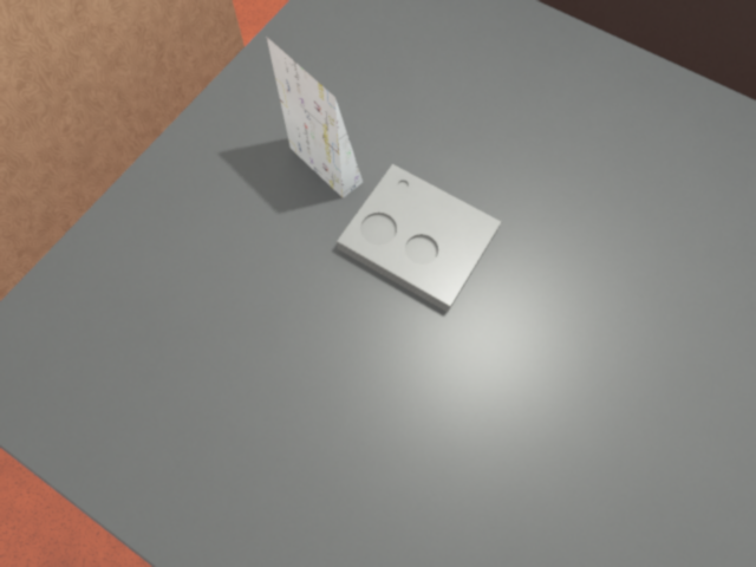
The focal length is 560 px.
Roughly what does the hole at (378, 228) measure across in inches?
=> 1.2
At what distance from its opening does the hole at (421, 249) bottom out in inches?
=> 0.2
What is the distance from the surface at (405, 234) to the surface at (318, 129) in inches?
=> 4.2
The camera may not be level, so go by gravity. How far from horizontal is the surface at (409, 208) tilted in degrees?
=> 0
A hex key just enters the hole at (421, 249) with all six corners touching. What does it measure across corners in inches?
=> 1.1
